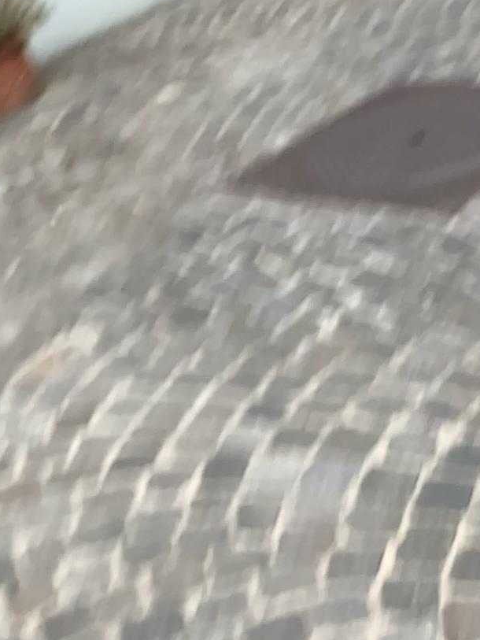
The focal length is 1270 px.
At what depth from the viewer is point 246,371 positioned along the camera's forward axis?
2.63 meters

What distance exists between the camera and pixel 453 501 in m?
2.07

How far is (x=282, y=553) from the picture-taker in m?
2.05

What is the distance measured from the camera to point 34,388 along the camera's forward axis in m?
2.80

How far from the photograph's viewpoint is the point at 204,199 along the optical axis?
11.8 ft

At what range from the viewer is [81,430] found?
2580mm

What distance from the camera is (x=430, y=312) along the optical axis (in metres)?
2.64

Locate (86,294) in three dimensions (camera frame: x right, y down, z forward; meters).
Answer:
(-0.38, -0.06, 3.21)

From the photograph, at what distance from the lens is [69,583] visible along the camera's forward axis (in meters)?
2.12

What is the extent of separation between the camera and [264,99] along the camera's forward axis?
435cm

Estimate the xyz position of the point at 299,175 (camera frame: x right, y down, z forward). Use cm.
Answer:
(17, -40, 355)
